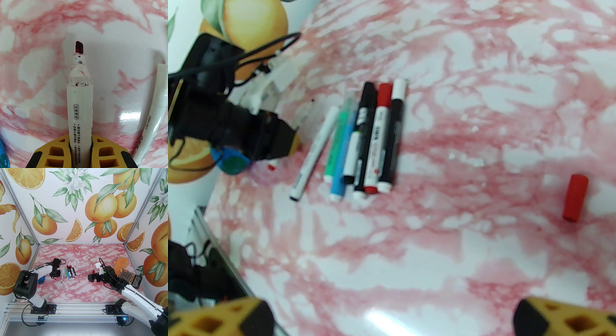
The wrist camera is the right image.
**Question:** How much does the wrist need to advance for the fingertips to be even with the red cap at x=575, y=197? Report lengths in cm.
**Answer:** 10.9 centimeters

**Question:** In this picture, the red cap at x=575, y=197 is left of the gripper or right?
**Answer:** Right

